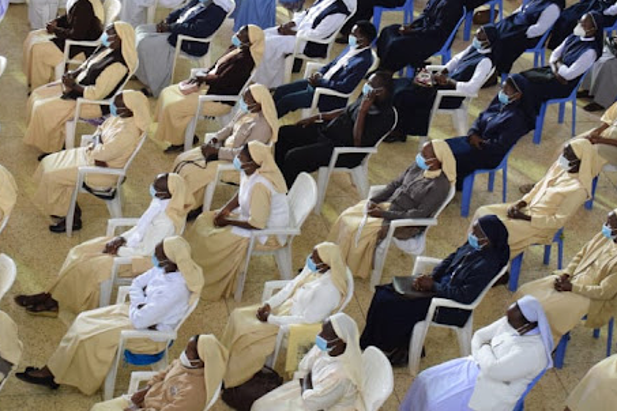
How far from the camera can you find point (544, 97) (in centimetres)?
906

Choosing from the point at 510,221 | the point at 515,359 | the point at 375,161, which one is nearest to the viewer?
the point at 515,359

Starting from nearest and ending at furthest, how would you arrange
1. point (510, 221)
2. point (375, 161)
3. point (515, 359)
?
1. point (515, 359)
2. point (510, 221)
3. point (375, 161)

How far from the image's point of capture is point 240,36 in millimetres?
8843

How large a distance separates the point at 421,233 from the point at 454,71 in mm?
1995

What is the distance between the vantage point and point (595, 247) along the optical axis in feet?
24.4

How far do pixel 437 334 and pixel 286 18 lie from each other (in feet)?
14.3

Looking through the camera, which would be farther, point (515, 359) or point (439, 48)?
point (439, 48)

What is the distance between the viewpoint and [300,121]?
28.5 ft

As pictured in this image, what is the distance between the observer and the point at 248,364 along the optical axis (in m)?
6.75

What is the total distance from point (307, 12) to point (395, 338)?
3.49 meters

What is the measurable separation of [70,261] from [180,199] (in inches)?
28.9

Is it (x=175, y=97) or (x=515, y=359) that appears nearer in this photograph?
(x=515, y=359)

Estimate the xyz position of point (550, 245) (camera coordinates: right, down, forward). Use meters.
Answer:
(1.59, 0.26, 8.36)

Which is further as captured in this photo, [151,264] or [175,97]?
[175,97]

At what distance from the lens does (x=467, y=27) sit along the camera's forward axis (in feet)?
36.4

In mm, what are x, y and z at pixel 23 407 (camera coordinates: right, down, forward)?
(-1499, 1067, 6571)

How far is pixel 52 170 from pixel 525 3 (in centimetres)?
426

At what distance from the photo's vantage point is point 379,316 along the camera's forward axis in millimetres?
7099

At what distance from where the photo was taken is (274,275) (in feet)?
25.8

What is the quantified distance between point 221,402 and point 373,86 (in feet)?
8.20

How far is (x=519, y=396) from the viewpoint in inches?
254

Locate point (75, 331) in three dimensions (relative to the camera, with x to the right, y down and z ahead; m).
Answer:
(-1.23, 0.67, 6.58)
